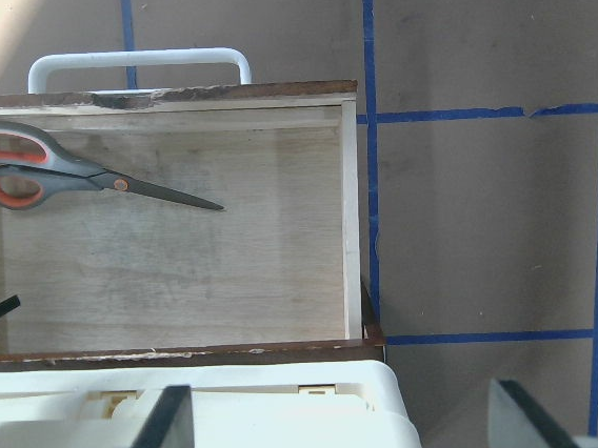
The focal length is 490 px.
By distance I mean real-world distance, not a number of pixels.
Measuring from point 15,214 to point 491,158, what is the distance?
44.3cm

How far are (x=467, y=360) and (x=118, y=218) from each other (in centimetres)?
38.6

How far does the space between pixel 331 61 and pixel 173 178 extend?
20.5 cm

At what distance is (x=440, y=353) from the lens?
53.0cm

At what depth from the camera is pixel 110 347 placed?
0.405 metres

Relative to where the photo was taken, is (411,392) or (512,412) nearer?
(512,412)

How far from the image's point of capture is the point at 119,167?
15.70 inches

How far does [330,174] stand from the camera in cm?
39.3

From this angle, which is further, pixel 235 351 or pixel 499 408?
pixel 235 351

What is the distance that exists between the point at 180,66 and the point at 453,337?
1.319ft

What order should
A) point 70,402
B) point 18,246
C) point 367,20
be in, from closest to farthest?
point 70,402 < point 18,246 < point 367,20

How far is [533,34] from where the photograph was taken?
1.561 feet

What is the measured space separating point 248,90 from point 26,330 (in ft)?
0.902

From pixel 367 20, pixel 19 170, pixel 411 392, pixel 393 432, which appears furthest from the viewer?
pixel 411 392

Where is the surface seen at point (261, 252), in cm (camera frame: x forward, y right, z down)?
(39.8, -3.0, 2.4)

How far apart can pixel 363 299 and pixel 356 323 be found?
5.8cm

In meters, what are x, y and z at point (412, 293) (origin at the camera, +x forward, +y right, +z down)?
(0.520, 0.120, 0.074)

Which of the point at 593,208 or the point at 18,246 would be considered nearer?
the point at 18,246

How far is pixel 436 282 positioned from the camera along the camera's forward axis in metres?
0.518

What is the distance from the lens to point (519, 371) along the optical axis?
53.0cm

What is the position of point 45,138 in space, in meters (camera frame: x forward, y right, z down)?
(0.355, -0.184, -0.062)

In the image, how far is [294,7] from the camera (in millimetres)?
481

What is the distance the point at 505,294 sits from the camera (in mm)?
517
